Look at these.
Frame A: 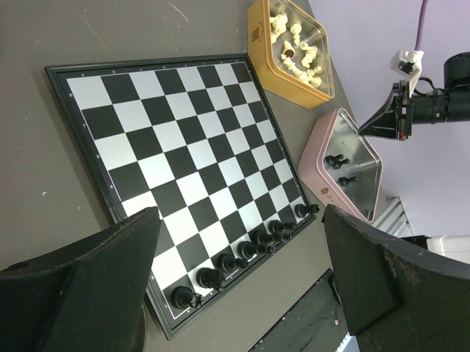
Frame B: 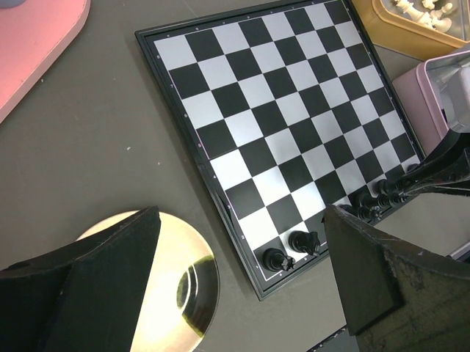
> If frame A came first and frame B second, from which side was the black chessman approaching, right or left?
left
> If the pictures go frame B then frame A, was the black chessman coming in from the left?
no
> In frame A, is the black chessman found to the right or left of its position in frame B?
left
